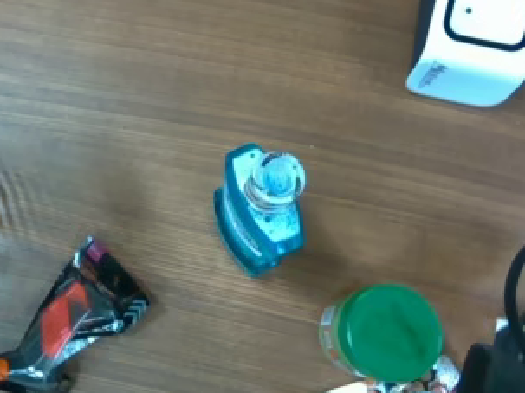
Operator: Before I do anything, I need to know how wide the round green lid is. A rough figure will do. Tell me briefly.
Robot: Maybe 7cm.
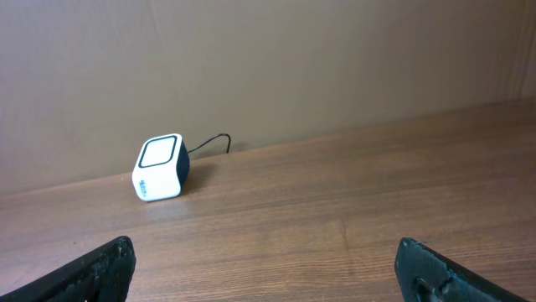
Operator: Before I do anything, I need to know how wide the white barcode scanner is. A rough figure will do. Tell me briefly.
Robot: Maybe 11cm.
